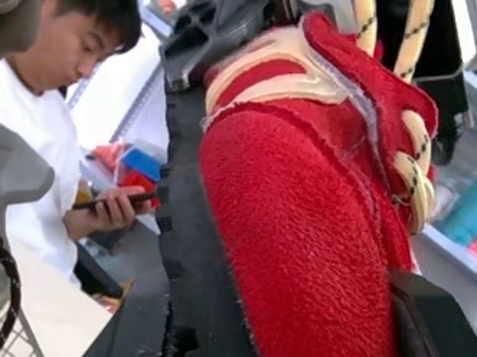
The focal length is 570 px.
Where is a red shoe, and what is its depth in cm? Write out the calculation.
Position in the image: (286, 215)
Edge pixels: (172, 291), (390, 307)
Size in pixels = √((390 - 172)² + (307 - 291)²) = 219 px
True size ≈ 2.9 cm
Depth = focal length · true size / size in pixels = 570 · 2.9 / 219 = 7.5 cm
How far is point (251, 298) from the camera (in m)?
0.072
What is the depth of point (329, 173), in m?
0.086
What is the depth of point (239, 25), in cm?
14.6
